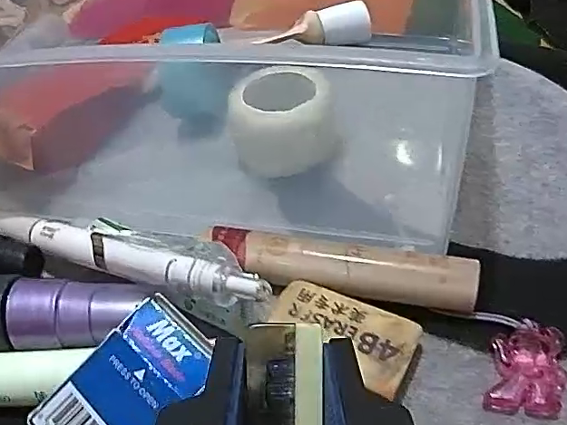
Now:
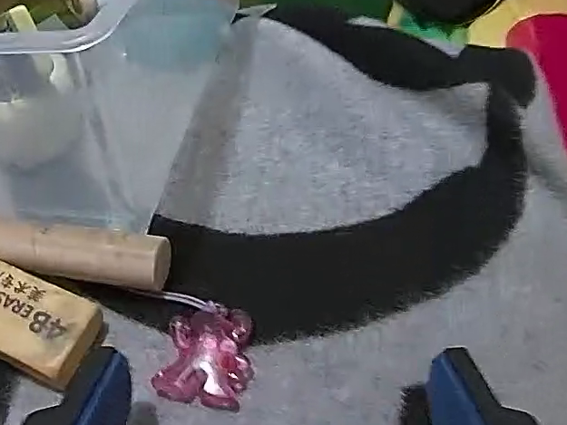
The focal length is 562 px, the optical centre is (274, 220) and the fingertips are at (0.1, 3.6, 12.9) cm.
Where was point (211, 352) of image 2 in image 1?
[532, 367]
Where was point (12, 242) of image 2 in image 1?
[321, 264]
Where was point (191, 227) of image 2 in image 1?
[482, 252]
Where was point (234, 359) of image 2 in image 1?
[555, 373]
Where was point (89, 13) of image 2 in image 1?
[317, 38]
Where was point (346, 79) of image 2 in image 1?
out of view
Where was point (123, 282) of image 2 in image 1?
[441, 304]
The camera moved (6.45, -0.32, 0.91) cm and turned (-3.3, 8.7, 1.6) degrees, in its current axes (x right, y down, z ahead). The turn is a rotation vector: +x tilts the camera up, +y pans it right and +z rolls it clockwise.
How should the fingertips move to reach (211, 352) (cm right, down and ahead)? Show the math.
In image 1: (532, 367)
Lens distortion: too large to triangulate
Depth by eye: about 13.7 cm
Right of the camera = (x - centre x) * depth / focal length = (211 - 274) * 13.7 / 562 = -1.5 cm
Down from the camera = (y - centre y) * depth / focal length = (352 - 220) * 13.7 / 562 = 3.2 cm
From the fingertips = (right, down, depth) - fingertips = (-1.5, 3.2, 13.7) - (0.1, 3.6, 12.9) = (-1.6, -0.4, 0.8) cm
Would closing now pinch that exact spot? maybe
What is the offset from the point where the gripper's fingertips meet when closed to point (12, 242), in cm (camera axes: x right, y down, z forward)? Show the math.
In image 1: (321, 264)
Lens distortion: too large to triangulate
Depth by eye: about 14.9 cm
Right of the camera: about -7.5 cm
Down from the camera: about 0.6 cm
From the fingertips = (right, down, depth) - fingertips = (-7.5, 0.6, 14.9) - (0.1, 3.6, 12.9) = (-7.6, -3.0, 2.0) cm
Would closing now pinch that exact spot? no
